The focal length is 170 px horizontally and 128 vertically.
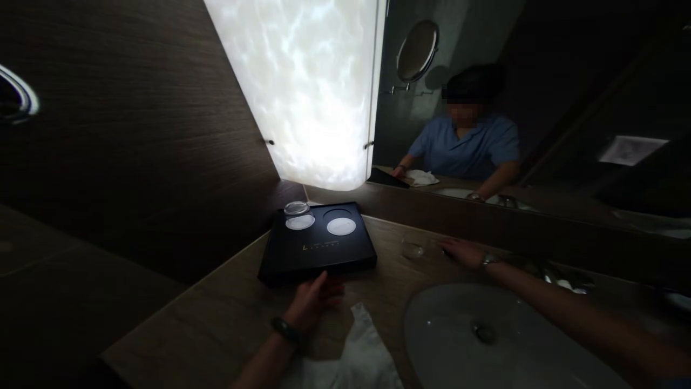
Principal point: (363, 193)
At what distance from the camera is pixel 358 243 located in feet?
1.52

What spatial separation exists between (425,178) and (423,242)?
1.778 ft

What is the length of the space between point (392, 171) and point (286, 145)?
58.7cm

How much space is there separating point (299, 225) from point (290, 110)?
0.39m

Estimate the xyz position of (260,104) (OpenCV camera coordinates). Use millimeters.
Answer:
(-223, -256, 370)

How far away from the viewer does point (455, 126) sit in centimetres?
73.5

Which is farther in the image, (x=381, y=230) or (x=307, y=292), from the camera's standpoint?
(x=381, y=230)

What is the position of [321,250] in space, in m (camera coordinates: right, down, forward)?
(-0.109, 0.192, 0.437)

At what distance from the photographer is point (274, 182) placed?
52.4 centimetres

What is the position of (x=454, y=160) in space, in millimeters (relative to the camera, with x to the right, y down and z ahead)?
(488, -238, 924)

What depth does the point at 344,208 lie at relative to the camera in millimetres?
591

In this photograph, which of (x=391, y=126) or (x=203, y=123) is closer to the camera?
(x=203, y=123)

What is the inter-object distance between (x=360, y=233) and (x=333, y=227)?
0.265ft

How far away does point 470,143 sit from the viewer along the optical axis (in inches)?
32.59

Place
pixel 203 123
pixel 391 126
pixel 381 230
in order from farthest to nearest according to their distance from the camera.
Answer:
pixel 391 126 > pixel 381 230 > pixel 203 123

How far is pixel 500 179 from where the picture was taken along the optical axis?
638 mm

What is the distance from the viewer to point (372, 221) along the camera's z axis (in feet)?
2.06

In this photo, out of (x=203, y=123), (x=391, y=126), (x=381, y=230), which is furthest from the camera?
(x=391, y=126)

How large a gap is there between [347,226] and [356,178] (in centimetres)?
18.9

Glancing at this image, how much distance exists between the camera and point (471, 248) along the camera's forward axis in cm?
40.8

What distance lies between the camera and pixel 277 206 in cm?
57.0

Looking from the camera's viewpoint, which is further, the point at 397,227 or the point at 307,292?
the point at 397,227

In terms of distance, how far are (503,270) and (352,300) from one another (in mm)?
326
